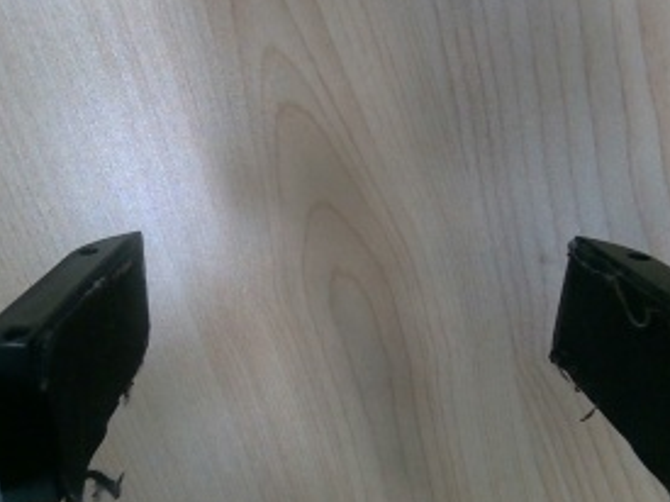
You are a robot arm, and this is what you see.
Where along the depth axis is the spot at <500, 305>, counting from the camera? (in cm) 16.7cm
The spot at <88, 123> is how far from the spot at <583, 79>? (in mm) 139mm
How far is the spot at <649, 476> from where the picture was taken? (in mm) 188mm
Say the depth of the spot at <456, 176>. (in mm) 156mm
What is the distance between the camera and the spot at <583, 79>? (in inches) 6.0in
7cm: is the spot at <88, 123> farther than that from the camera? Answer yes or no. yes
